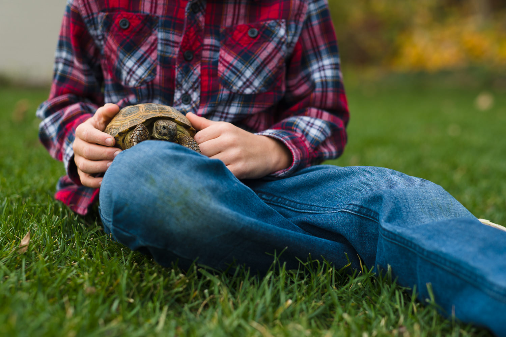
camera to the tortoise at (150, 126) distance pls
I'd estimate 68.6 cm.
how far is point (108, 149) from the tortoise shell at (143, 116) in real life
roughly 5.7 cm
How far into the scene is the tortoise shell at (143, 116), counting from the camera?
Roughly 66.7 cm from the viewpoint.
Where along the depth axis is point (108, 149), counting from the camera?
65.7 cm or so.
